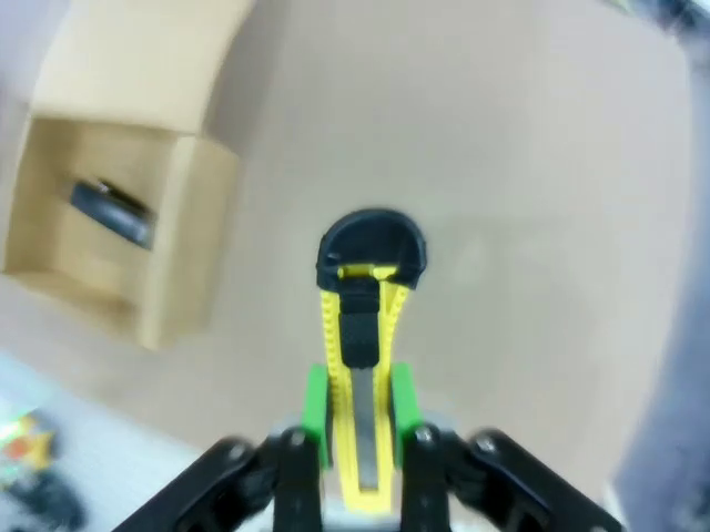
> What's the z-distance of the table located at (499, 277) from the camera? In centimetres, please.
Somewhere near 35.6 centimetres.
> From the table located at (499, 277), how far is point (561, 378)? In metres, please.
It's about 0.124 metres.
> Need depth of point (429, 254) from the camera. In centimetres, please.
Estimated at 36.1 centimetres.
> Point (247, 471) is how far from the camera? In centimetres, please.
The camera is 10.2 centimetres from point (247, 471).
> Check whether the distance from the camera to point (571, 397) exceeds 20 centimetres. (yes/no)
Yes
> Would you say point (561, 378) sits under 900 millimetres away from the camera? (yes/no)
Yes
